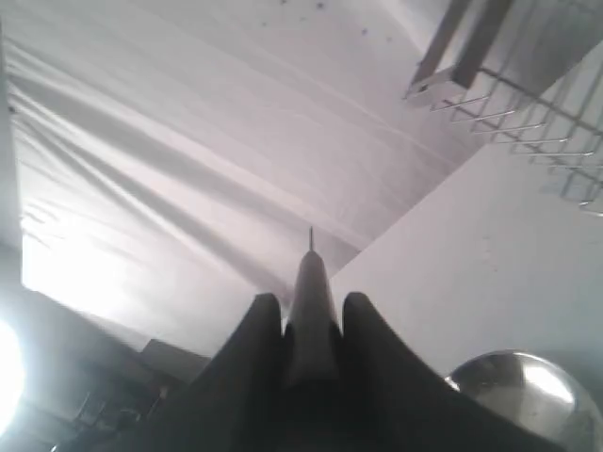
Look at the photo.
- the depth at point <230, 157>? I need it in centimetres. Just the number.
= 93.7
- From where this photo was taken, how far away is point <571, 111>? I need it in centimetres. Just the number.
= 57.0
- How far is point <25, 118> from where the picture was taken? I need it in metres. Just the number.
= 1.001
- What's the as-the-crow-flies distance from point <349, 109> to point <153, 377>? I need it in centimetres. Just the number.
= 140.7
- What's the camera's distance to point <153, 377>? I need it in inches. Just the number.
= 69.2
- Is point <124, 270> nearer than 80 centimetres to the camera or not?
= no
